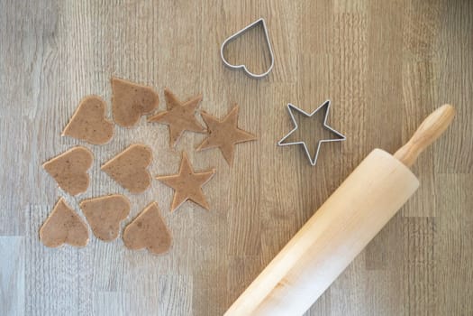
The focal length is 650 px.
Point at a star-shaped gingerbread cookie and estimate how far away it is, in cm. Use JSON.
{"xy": [224, 134], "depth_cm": 72.1}
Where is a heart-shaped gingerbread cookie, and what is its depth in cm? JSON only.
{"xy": [90, 122], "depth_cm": 71.7}
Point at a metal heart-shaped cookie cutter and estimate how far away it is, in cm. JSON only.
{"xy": [243, 66], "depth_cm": 71.6}
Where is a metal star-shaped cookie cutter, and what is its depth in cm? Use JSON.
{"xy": [320, 141], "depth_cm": 72.0}
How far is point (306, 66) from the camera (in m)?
0.728
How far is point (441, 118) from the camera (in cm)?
69.2
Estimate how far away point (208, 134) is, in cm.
72.0
